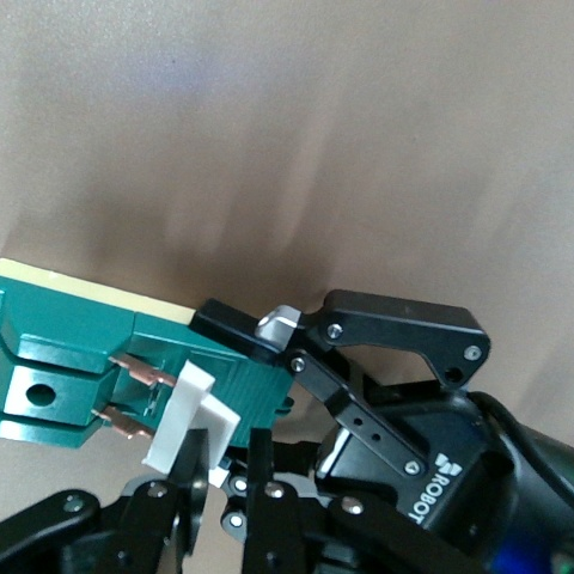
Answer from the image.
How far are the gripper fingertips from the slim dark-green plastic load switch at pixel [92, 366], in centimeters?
5.8

